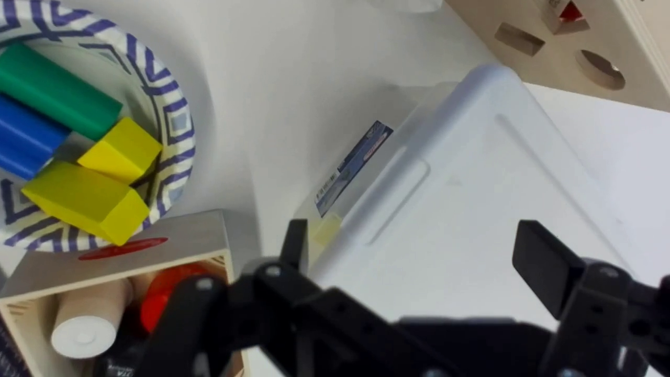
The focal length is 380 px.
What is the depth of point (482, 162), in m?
0.25
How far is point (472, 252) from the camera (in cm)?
27.9
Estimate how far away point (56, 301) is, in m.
0.26
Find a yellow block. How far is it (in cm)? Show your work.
Position in the image: (80, 197)
Edges: (74, 226), (97, 173)
Apparent size = √((97 − 74)² + (226 − 173)²) = 58 px
Actual size ≈ 3.4 cm
Distance = focal length × actual size / apparent size = 380 × 3.4 / 58 = 22.3 cm
